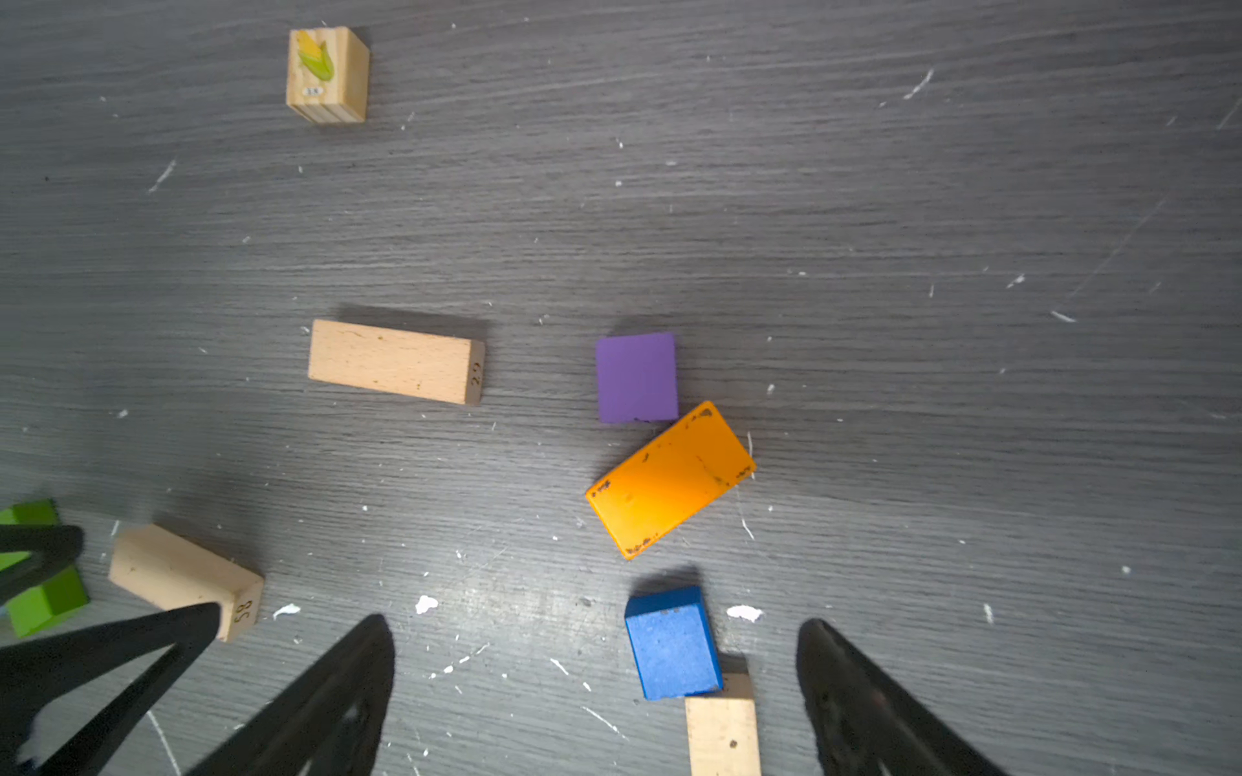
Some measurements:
<question>Okay, and how long is the orange brick? Answer in meters.</question>
<answer>Approx. 0.057 m</answer>
<question>Give the depth of the orange brick relative to the camera. Answer in meters.</question>
<answer>Approx. 0.160 m</answer>
<question>Do you know how wide the blue cube located at (671, 645) is? Answer in meters.</question>
<answer>Approx. 0.029 m</answer>
<question>width of the purple cube located at (634, 376)? Answer in meters.</question>
<answer>Approx. 0.029 m</answer>
<question>Report the depth value at the tan bar. Answer in meters.</question>
<answer>Approx. 0.158 m</answer>
